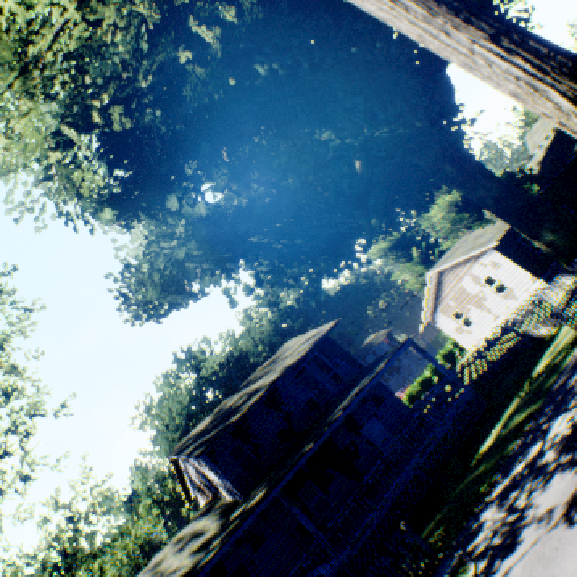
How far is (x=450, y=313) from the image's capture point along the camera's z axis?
44123 millimetres

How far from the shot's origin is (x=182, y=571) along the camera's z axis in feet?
81.5

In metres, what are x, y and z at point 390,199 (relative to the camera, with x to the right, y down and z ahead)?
(6.06, -5.68, 32.76)

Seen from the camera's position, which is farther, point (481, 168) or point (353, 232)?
point (481, 168)

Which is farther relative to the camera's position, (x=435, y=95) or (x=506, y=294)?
(x=506, y=294)

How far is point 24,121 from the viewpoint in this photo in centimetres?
1556

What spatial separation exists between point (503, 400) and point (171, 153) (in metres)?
17.6

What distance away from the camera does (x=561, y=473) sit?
1361cm

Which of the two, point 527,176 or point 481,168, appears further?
point 527,176

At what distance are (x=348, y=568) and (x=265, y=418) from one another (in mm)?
8956

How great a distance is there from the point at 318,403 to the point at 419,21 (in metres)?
26.1

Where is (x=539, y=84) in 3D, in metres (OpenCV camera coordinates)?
(2.46, -2.07, 5.43)

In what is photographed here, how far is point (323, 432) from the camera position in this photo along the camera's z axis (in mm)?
24088

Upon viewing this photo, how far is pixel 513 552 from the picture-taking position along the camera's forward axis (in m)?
12.6

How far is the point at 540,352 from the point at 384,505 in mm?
9881

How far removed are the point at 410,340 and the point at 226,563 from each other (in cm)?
1359

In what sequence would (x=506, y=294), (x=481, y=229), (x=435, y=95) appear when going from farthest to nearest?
(x=481, y=229) > (x=506, y=294) > (x=435, y=95)

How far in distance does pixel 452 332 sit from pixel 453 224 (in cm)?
877

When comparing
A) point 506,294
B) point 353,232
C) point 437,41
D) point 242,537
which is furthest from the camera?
point 506,294

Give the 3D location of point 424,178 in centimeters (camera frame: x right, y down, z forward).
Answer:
(927, -797, 3760)

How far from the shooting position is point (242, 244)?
20921 mm

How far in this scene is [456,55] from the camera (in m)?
5.77

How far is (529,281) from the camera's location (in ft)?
123
